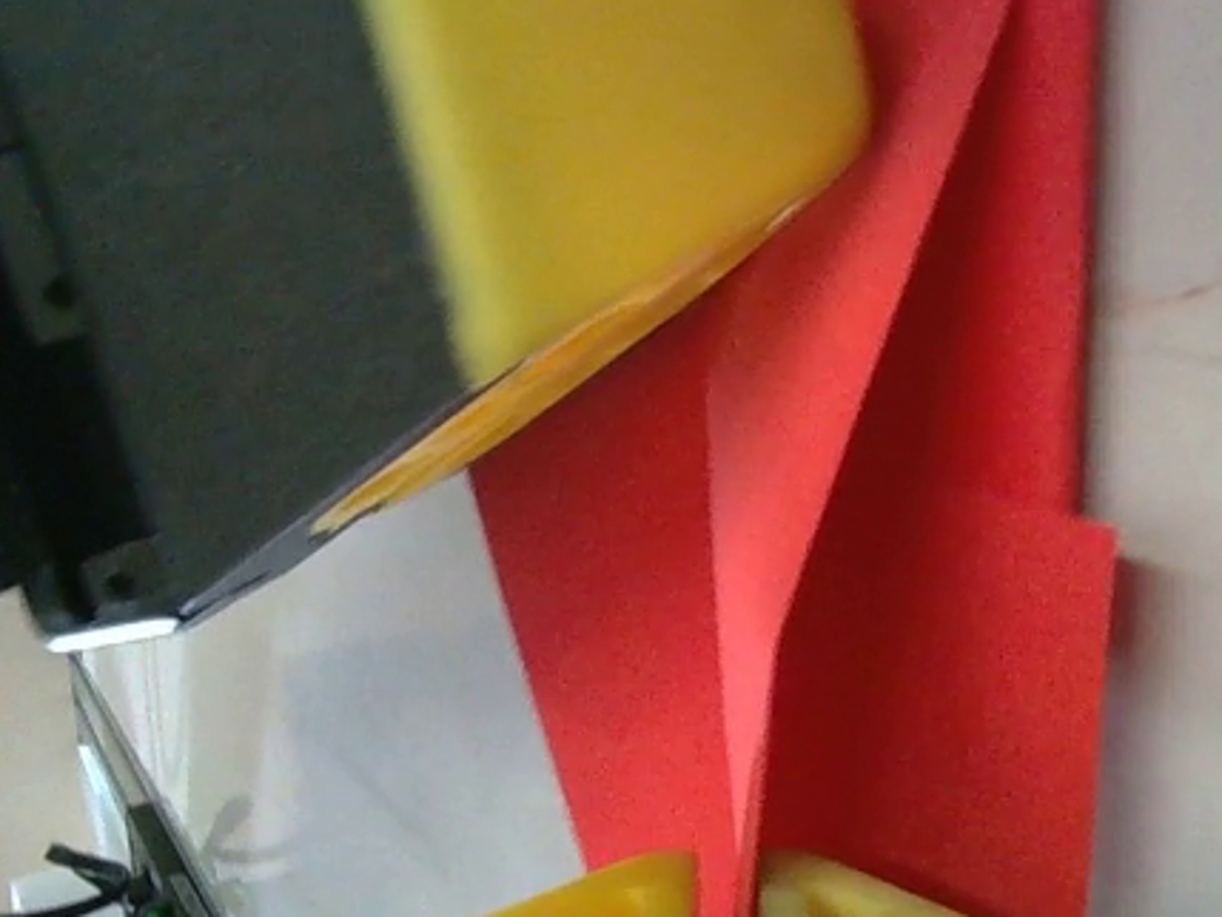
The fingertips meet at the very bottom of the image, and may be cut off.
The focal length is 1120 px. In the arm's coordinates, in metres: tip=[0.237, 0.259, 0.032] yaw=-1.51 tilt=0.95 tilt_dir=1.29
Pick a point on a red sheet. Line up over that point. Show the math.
Red sheet: at (944, 394)
Going straight down, the gripper lands at: (853, 855)
Gap right in the image ~ 0.006 m
Gap up in the image ~ 0.042 m
Image right, in the arm's axes = (cos(yaw), sin(yaw)) = (cos(-1.51), sin(-1.51)) = (0.061, -0.998)
Image up, in the arm's axes = (-sin(yaw), cos(yaw)) = (0.998, 0.061)
Move = gap right * image right + gap up * image up = 0.006 * (0.061, -0.998) + 0.042 * (0.998, 0.061) = (0.042, -0.003) m
Goal = tip + move = (0.237, 0.259) + (0.042, -0.003) = (0.279, 0.256) m
Length of the move = sqrt(0.042**2 + (-0.003)**2) = 0.042 m
Lined up before moving (within 0.02 m)? 0.042 >= 0.02, so no
